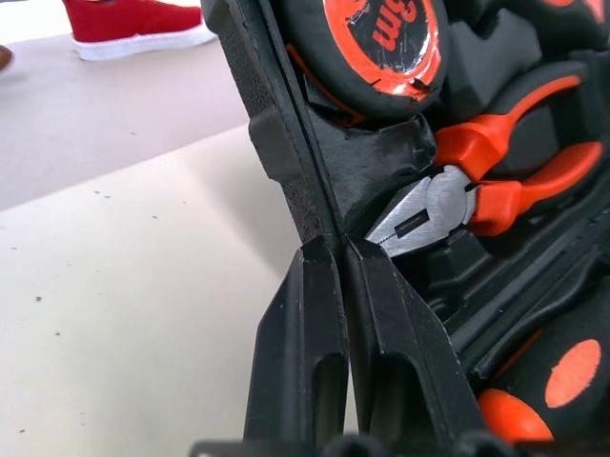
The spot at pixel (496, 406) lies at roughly 4.2 inches from the camera.
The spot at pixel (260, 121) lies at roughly 3.9 inches from the camera.
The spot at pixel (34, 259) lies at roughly 7.0 inches from the camera.
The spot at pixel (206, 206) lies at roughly 7.8 inches from the camera.
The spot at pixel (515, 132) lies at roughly 5.8 inches from the camera.
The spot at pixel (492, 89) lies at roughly 5.4 inches from the camera.
